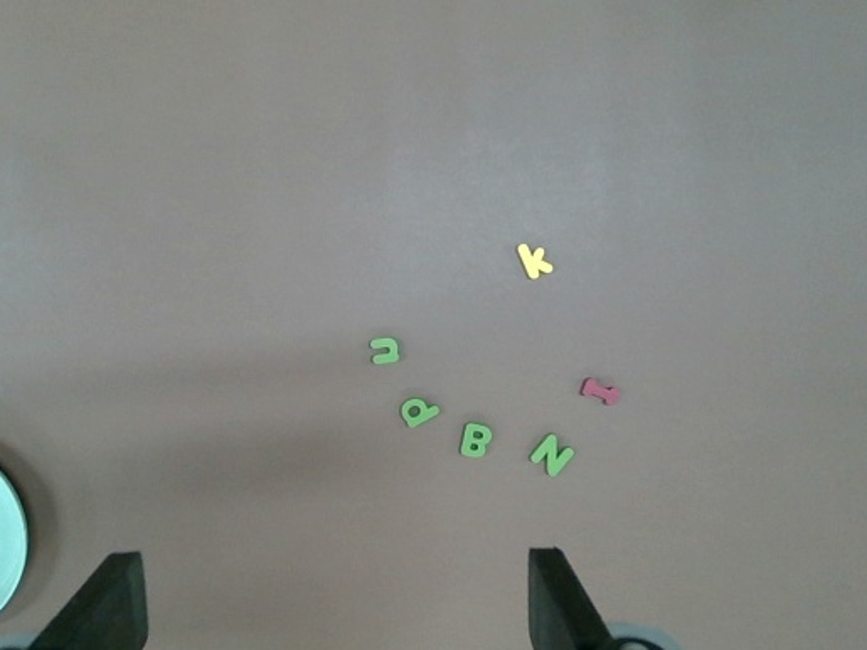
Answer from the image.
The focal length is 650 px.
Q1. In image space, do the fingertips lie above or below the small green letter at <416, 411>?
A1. The fingertips appear below the small green letter at <416, 411> in the shot.

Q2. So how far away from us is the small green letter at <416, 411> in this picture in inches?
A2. Estimated at 24 inches.

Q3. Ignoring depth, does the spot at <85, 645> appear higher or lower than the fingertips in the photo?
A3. The spot at <85, 645> is lower in the photo.

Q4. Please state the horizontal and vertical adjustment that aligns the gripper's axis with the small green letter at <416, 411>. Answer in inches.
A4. You'd move 2 inches to the right and 3 inches down.

